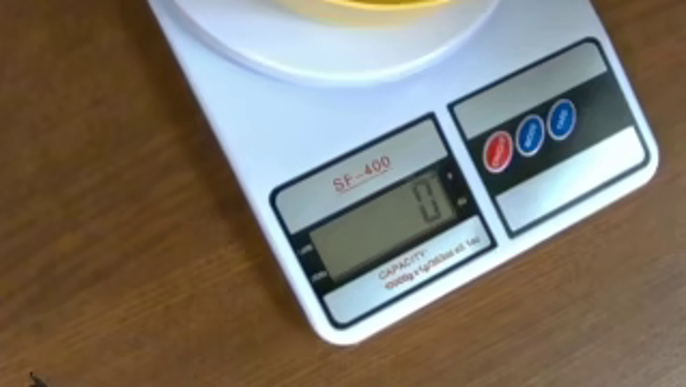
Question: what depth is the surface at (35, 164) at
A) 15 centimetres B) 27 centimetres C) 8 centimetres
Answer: B)

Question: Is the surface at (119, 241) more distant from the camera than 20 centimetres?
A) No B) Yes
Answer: B)

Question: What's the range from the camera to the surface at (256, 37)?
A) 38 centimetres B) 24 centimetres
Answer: B)

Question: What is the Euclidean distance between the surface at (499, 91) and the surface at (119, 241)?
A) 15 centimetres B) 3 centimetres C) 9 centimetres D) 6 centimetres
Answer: A)

